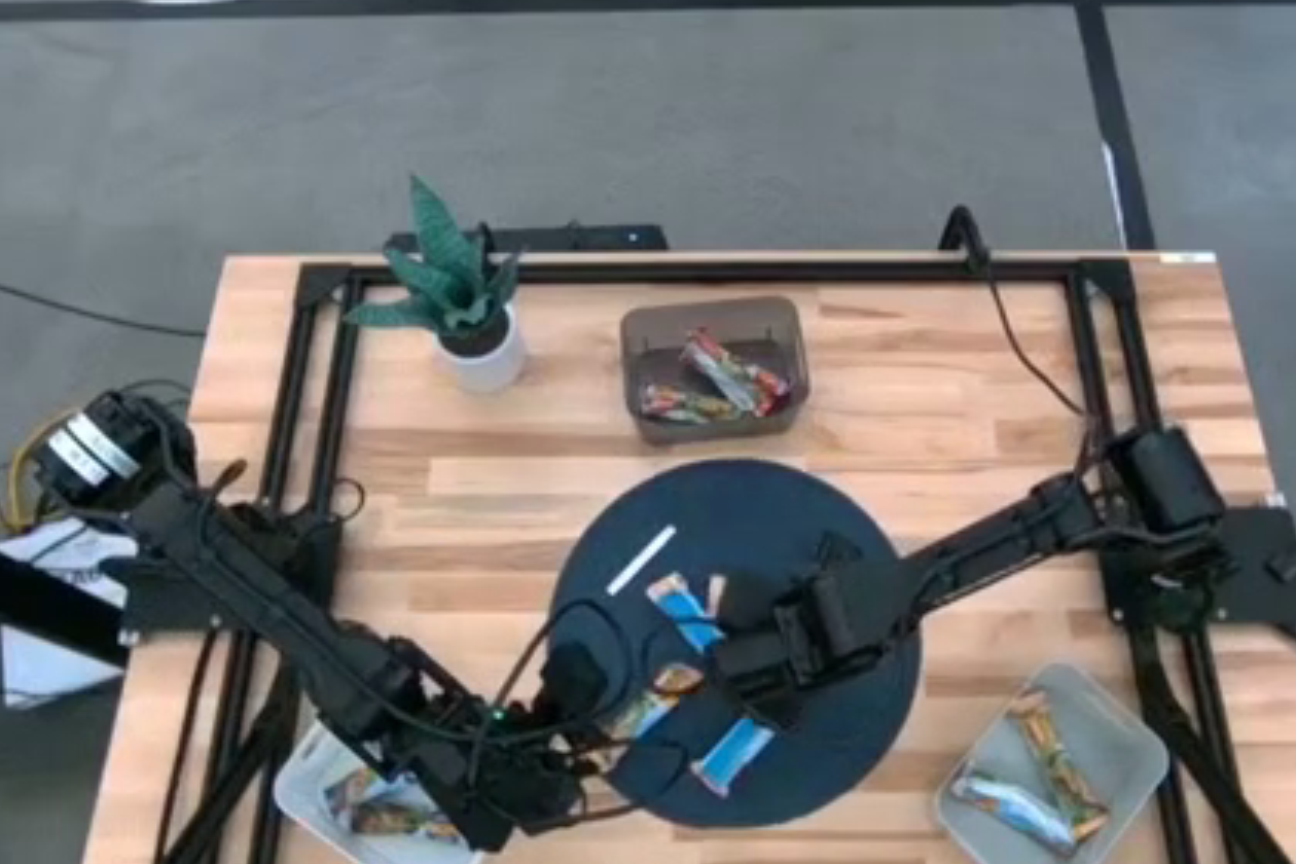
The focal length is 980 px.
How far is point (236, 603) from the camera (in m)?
0.658
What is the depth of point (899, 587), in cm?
72.2
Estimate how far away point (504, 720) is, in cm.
78.5
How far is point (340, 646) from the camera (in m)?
0.687
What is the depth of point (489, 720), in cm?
77.3
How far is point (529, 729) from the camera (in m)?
0.798
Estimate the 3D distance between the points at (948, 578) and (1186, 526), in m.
0.164
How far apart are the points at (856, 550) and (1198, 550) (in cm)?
30.1
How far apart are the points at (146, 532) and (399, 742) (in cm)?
22.3
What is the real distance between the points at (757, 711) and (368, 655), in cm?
36.0
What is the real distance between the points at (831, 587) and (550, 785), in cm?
26.2
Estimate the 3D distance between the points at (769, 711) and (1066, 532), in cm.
35.2
